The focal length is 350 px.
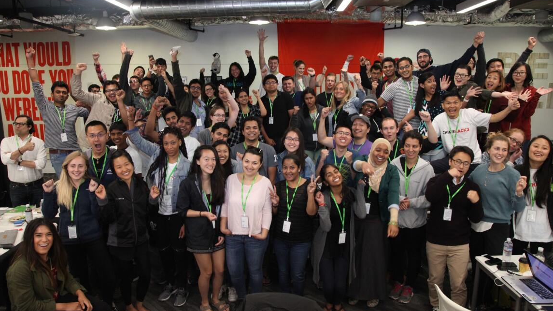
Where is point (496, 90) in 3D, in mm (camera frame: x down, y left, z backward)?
(-787, -2668, -4240)

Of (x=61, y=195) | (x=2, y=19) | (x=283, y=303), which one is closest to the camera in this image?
(x=283, y=303)

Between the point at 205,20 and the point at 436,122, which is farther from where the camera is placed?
the point at 205,20

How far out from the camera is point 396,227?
2.90 meters

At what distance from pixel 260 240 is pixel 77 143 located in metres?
2.92

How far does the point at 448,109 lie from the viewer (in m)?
3.56

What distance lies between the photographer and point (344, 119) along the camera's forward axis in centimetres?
400

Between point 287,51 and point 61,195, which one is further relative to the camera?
point 287,51

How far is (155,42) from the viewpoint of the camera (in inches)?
344

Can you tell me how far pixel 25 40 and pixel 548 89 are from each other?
10.8m

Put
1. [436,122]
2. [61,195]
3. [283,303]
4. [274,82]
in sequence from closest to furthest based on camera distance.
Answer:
[283,303]
[61,195]
[436,122]
[274,82]

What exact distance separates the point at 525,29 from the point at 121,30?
9831 millimetres

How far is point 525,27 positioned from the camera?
333 inches

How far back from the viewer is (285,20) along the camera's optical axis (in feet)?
22.5

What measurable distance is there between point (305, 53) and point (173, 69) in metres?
4.09

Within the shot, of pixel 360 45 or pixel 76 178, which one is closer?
pixel 76 178

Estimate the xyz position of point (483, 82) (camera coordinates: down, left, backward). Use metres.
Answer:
(-0.95, -2.71, -4.58)

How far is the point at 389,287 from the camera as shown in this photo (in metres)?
3.61

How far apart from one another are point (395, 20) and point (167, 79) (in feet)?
16.3

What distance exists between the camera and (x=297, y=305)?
186 cm

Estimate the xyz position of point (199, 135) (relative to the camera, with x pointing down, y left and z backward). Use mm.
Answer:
(-228, 875, -4036)

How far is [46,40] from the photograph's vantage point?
8926 mm

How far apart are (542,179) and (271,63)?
158 inches
